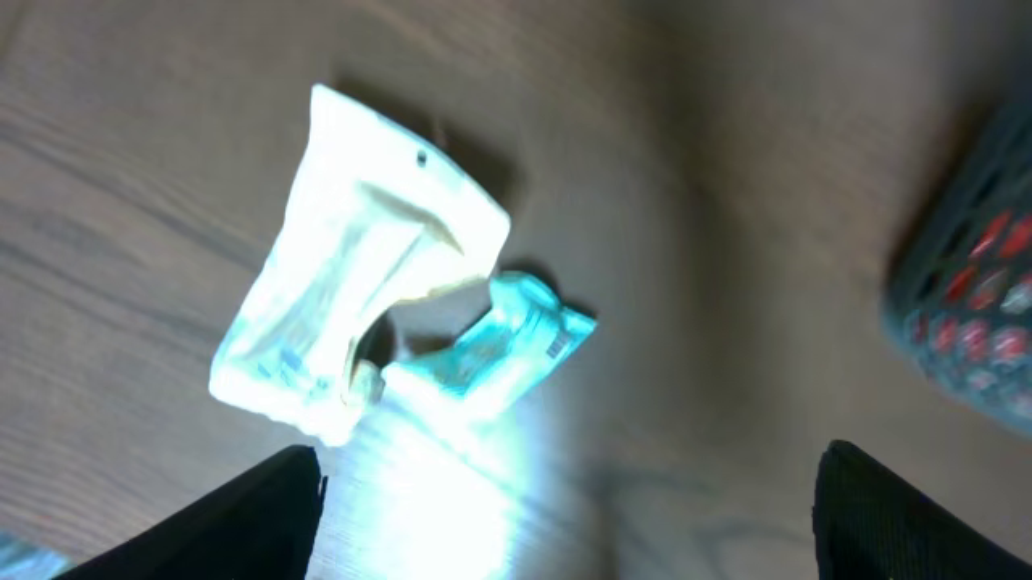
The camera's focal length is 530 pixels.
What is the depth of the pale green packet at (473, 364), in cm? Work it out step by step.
Real span: about 11.2 cm
Opposite edges: (423, 407), (556, 296)
Apparent span = sqrt((556 - 423)^2 + (407 - 296)^2) = 173 px
Distance from the camera = focal length * real span / apparent span = 530 * 11.2 / 173 = 34.3 cm
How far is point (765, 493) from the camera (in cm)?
38.6
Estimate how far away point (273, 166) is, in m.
0.36
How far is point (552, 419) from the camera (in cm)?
37.9
